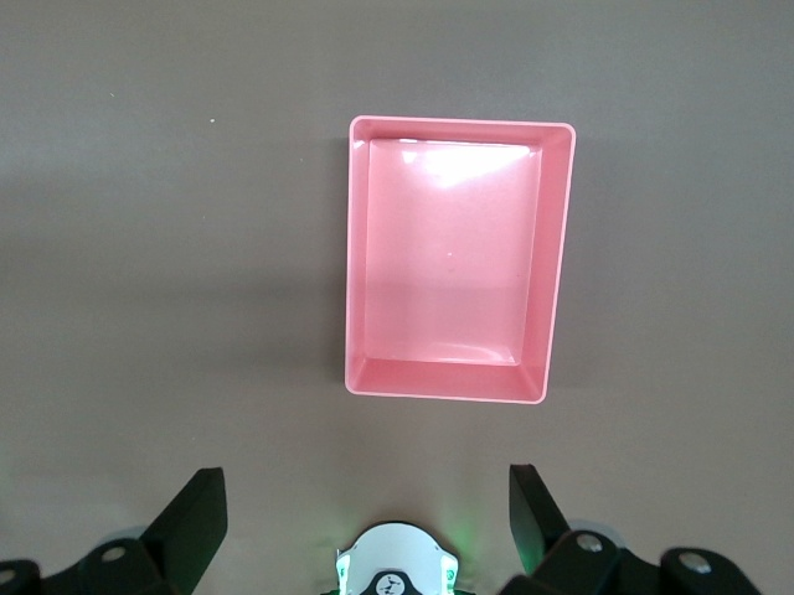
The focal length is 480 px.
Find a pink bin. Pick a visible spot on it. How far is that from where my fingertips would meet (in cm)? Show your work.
Where the fingertips would meet: pixel (368, 474), depth ~ 16.4 cm
Pink bin: pixel (459, 201), depth ~ 62.1 cm
Forward = object depth - fingertip depth = 62.1 - 16.4 = 45.7 cm
Right of the fingertips ~ 8.8 cm
Down from the fingertips ~ -18.6 cm
Total distance = sqrt(forward**2 + right**2 + down**2) = sqrt(45.7**2 + 8.8**2 + (-18.6)**2) = 50.1 cm
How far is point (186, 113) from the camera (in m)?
0.611
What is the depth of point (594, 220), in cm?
61.5
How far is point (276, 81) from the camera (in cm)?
59.7
